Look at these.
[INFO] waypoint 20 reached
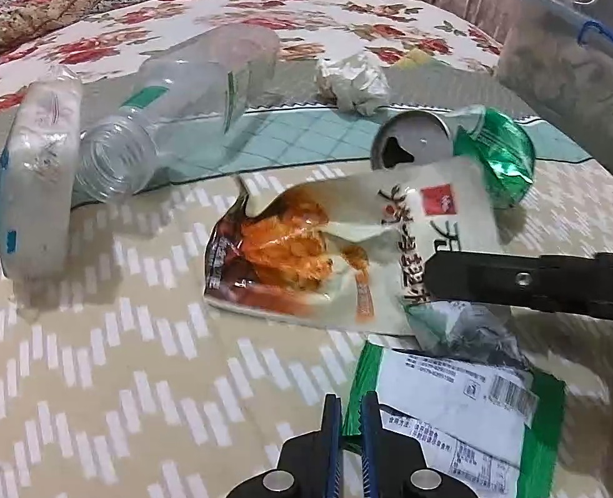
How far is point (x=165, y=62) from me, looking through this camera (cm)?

19.6 centimetres

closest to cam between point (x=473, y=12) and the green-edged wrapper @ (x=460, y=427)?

the green-edged wrapper @ (x=460, y=427)

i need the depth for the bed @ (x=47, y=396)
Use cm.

11.0 centimetres

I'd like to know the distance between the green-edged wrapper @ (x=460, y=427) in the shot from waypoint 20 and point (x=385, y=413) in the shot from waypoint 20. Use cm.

2.9 centimetres

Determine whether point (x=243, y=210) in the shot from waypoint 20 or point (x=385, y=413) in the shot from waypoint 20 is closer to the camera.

point (x=385, y=413) in the shot from waypoint 20

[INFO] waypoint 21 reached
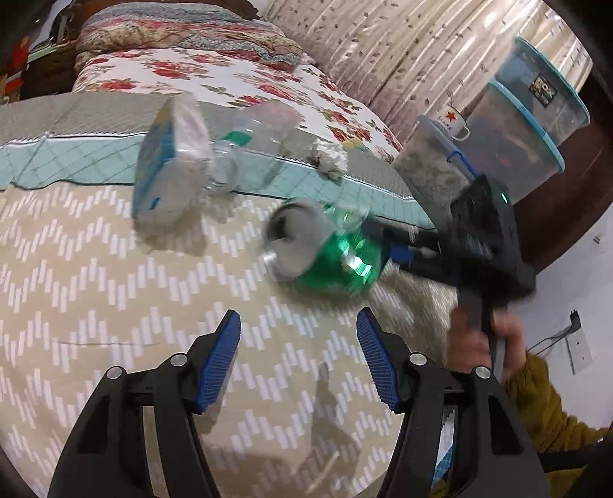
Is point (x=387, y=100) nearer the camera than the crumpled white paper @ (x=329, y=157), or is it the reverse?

the crumpled white paper @ (x=329, y=157)

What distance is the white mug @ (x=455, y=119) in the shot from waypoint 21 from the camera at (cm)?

49.2 centimetres

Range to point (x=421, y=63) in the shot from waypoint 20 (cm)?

55.9 centimetres

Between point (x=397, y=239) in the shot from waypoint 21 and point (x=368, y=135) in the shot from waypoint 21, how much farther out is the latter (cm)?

74.9 centimetres

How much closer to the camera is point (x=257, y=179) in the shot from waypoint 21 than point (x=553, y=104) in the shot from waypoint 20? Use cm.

30.3 centimetres

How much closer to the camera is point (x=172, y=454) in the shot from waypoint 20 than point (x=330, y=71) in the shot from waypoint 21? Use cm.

115.1 centimetres

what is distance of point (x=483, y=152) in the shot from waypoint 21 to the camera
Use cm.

50.8 centimetres

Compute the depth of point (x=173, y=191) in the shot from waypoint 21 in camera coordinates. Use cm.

11.8 centimetres

